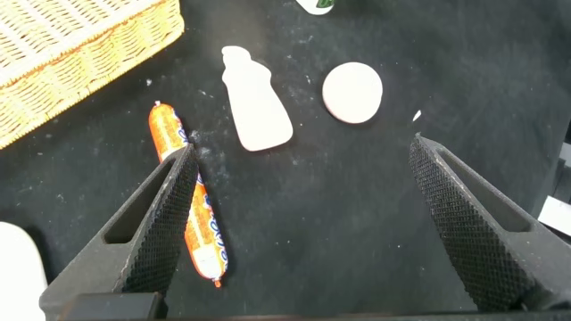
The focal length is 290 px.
The camera depth at the pink bottle at x=256, y=111 is 28.7 centimetres.
The round pink bun at x=352, y=91 is roughly 6.7 centimetres across.
Comparing the orange sausage at x=203, y=228 and the round pink bun at x=352, y=91, the smaller distance from the camera belongs to the orange sausage.
The direct distance between the orange sausage at x=203, y=228 and the pink bottle at x=256, y=111 works out to 12.2 centimetres.
